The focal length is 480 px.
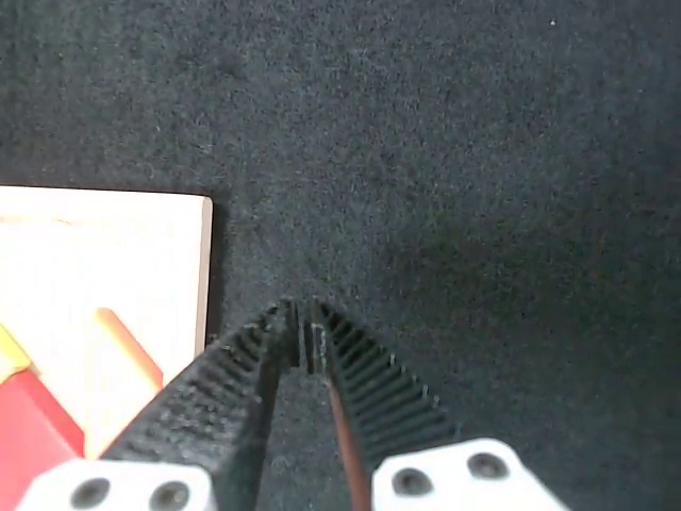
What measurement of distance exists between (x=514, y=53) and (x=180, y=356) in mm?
144

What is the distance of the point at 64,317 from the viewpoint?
166 millimetres

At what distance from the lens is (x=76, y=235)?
165mm

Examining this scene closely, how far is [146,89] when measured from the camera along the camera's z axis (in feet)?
0.536

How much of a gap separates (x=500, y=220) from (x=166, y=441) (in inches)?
4.53

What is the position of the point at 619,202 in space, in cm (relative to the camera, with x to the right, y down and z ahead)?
(8.8, -1.4, 15.0)

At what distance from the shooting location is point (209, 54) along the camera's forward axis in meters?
0.161

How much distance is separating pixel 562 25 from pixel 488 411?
4.85 inches

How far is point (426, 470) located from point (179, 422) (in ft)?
0.144

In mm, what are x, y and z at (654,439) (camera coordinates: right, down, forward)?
(100, 60, 151)

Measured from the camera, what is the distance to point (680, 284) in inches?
5.84

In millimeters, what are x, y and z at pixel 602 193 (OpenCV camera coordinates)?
(83, -17, 150)

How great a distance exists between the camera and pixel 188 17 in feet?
0.530

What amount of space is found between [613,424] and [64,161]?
0.655 ft

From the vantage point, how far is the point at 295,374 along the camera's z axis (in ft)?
0.536

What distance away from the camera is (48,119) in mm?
167

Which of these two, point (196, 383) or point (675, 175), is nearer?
point (196, 383)

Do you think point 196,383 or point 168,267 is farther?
point 168,267

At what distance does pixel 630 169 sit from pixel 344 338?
0.344ft

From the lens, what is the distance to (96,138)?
16.5 centimetres
